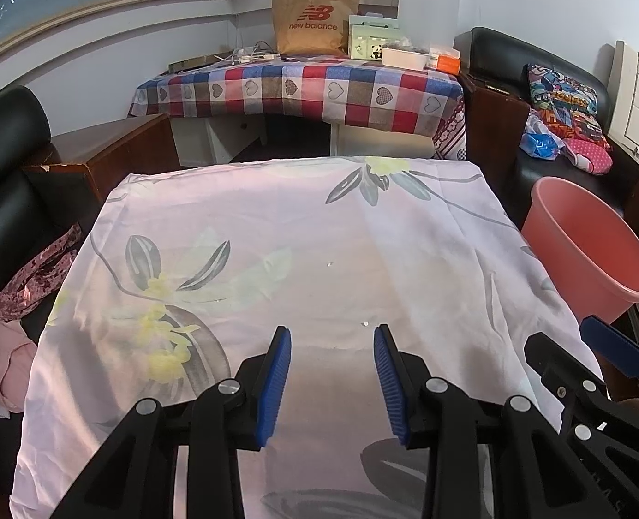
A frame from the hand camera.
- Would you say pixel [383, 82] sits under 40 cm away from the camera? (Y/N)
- N
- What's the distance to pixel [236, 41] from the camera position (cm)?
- 139.9 cm
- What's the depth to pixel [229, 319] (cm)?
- 20.5 cm
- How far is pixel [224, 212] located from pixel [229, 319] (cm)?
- 13.3 cm
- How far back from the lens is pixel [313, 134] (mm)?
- 1455 mm
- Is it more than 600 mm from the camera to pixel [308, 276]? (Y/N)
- N
